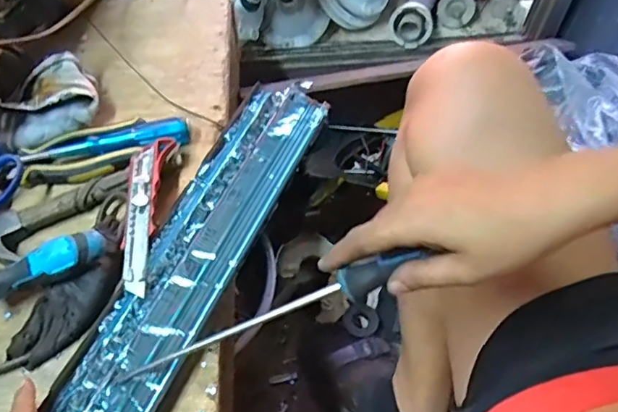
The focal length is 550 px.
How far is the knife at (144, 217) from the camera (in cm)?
49.8
